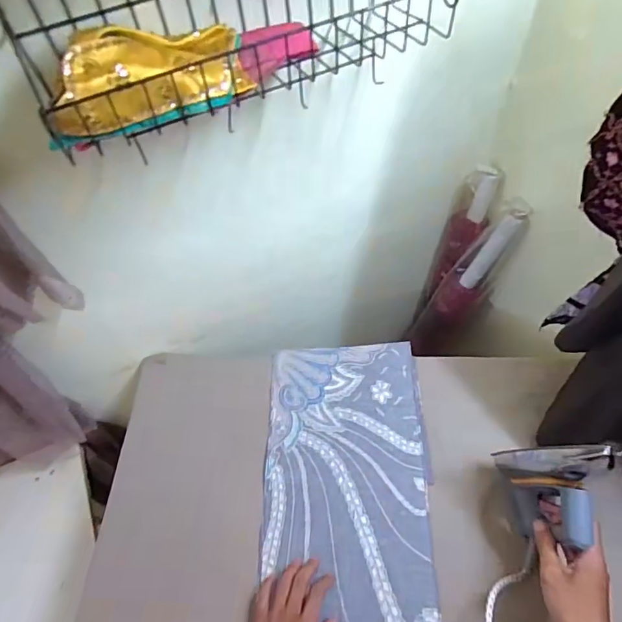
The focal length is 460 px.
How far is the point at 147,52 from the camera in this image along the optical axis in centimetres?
39.2

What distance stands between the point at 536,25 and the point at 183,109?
0.548 metres

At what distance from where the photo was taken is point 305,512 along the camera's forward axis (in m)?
0.633

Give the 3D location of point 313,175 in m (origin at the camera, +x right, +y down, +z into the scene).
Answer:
(0.005, -0.211, 0.713)

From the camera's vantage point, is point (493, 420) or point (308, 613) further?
point (493, 420)

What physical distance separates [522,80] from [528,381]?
47.6cm

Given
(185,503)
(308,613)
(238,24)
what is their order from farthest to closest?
(185,503) > (308,613) > (238,24)

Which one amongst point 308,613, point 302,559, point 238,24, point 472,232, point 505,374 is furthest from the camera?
point 472,232

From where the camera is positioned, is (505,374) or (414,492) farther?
(505,374)

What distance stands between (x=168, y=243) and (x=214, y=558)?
0.478m

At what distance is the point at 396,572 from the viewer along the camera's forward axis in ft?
1.922

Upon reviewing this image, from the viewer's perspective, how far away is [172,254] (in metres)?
0.703

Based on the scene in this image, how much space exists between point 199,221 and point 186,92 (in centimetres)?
29.0

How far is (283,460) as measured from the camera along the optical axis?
0.674 meters

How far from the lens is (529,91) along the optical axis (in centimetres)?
71.0

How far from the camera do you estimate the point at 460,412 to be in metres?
0.803

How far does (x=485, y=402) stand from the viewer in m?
0.781

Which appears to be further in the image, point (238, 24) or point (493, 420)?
point (493, 420)

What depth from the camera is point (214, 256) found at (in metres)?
0.740

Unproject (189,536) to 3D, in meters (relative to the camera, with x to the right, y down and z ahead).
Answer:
(-0.176, 0.326, 0.660)

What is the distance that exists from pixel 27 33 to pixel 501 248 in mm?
760

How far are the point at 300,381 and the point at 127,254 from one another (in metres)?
0.330

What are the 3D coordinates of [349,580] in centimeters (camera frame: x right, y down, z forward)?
(5.0, 34.6, 58.5)
